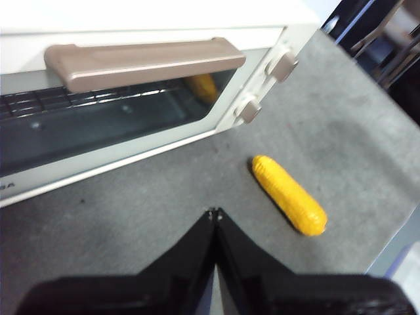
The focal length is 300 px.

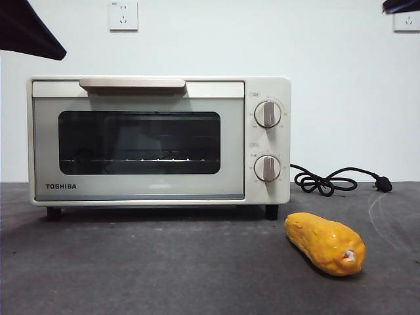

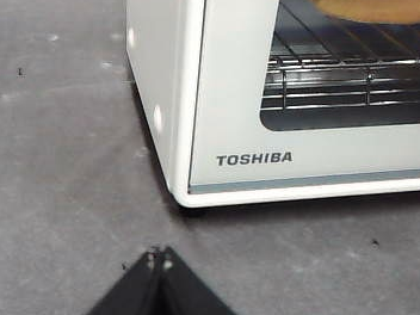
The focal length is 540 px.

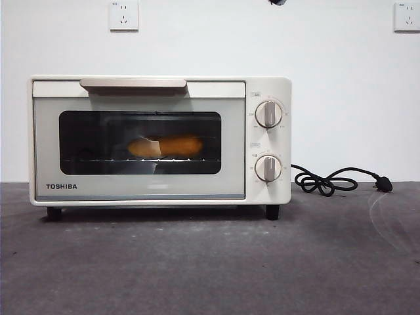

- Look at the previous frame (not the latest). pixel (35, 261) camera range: 28cm
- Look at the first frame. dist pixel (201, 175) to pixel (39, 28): 27cm
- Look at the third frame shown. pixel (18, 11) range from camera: 58cm
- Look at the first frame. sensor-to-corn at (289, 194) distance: 40cm
